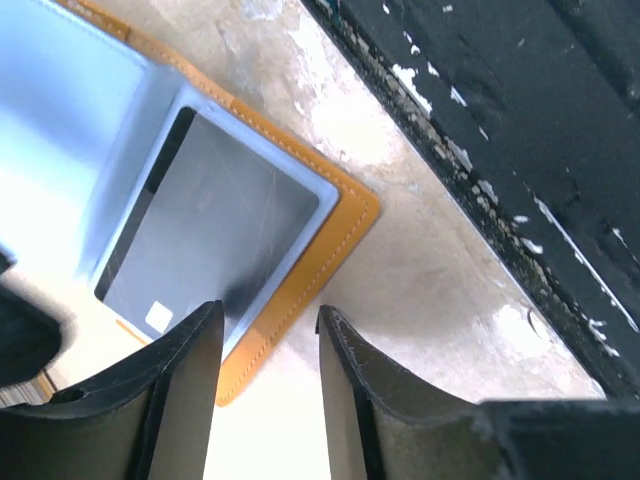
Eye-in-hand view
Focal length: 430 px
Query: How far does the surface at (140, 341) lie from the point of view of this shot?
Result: 17.5 cm
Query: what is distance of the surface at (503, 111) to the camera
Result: 12.2 cm
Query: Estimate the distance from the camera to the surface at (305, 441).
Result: 17.1 cm
